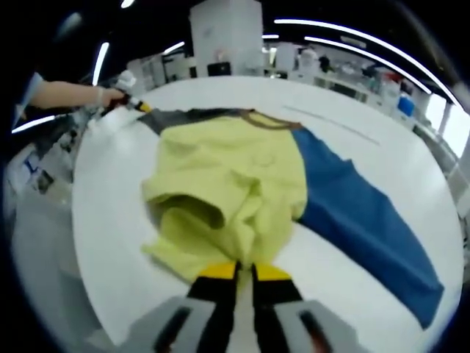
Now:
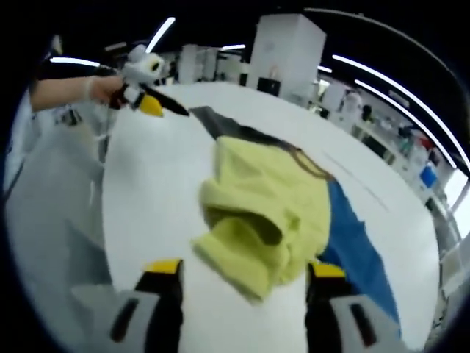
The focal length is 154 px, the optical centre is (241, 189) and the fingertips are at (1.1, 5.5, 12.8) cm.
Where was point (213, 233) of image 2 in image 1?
[160, 232]
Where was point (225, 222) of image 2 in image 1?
[167, 216]
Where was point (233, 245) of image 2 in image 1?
[183, 239]
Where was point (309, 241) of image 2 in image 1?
[281, 203]
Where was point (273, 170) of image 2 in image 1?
[218, 141]
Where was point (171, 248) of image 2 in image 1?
[127, 261]
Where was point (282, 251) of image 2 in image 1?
[237, 231]
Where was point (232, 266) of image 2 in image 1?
[185, 265]
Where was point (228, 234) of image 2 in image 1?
[174, 228]
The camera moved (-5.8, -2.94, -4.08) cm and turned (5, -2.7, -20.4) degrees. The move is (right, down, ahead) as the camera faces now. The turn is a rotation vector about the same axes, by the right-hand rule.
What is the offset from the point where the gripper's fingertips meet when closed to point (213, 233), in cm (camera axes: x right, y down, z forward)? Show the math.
Same point in image 1: (160, 232)
Lens distortion: too large to triangulate
Estimated depth ≈ 18.7 cm
Right of the camera ≈ -3.6 cm
Down from the camera ≈ 5.5 cm
From the fingertips = (right, down, depth) − fingertips = (-3.6, 5.5, 18.7) − (1.1, 5.5, 12.8) = (-4.7, 0.0, 5.9) cm
Between the fingers? no
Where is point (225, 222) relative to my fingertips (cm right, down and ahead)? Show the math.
Same point in image 1: (167, 216)
Lens distortion: too large to triangulate
Estimated depth ≈ 19.0 cm
Right of the camera = (x − centre x) × depth / focal length = (225 − 241) × 19.0 / 154 = -2.0 cm
Down from the camera = (y − centre y) × depth / focal length = (222 − 189) × 19.0 / 154 = 4.1 cm
From the fingertips = (right, down, depth) − fingertips = (-2.0, 4.1, 19.0) − (1.1, 5.5, 12.8) = (-3.1, -1.4, 6.2) cm
Between the fingers? no
